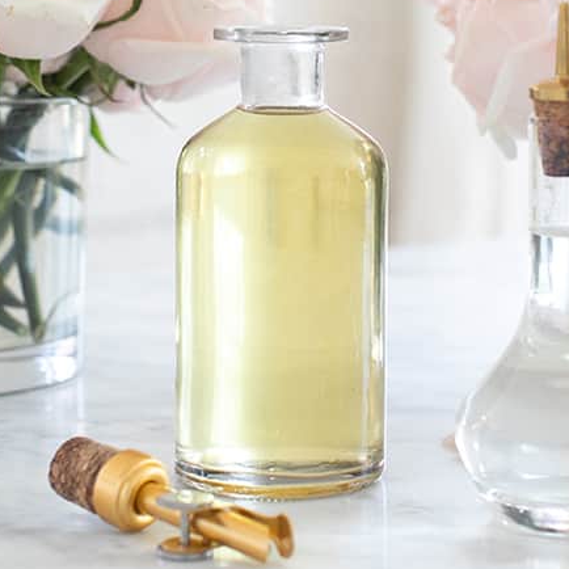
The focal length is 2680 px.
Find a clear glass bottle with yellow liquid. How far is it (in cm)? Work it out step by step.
Location: (282, 283)
Edge pixels: (282, 32), (282, 494)
Apparent size = 494 - 32 = 462 px
True size ≈ 16.4 cm
Depth = focal length · true size / apparent size = 2680 · 16.4 / 462 = 95.1 cm
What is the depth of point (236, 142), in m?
0.95
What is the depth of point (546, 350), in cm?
89.9
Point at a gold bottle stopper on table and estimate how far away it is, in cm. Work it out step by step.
Location: (155, 501)
Edge pixels: (51, 460), (293, 551)
Apparent size = √((293 - 51)² + (551 - 460)²) = 259 px
True size ≈ 8.7 cm
Depth = focal length · true size / apparent size = 2680 · 8.7 / 259 = 90.0 cm
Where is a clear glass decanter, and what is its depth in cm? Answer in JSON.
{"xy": [565, 342], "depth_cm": 90.0}
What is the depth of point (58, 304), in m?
1.13
